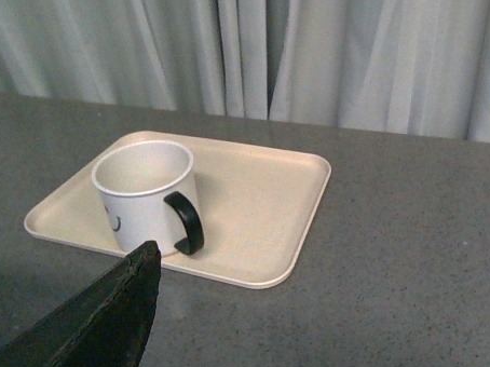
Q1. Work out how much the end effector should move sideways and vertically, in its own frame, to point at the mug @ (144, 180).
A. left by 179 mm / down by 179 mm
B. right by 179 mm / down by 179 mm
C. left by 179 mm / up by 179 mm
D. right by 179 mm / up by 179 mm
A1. A

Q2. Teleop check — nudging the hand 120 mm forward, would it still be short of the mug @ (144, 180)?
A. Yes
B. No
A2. A

